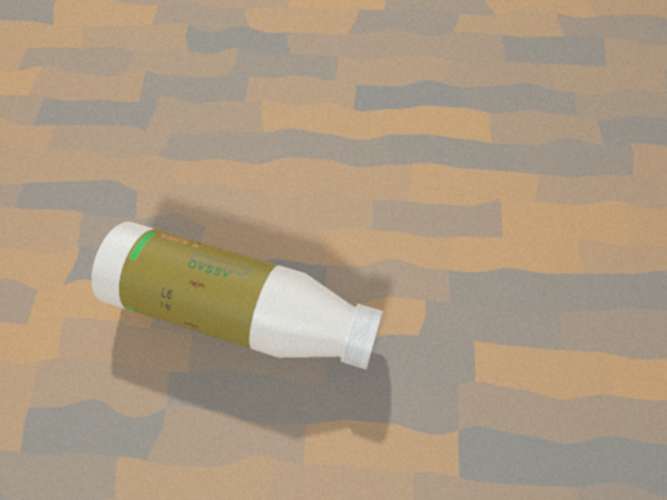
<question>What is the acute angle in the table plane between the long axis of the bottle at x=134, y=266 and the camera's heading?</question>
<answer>70°.</answer>
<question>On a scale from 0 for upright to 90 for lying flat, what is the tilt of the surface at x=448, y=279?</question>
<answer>90°.</answer>
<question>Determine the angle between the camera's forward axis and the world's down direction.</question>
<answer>23°.</answer>
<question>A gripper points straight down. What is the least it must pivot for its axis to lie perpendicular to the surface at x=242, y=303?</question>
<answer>18°.</answer>
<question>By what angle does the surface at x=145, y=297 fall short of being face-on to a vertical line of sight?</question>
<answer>49°.</answer>
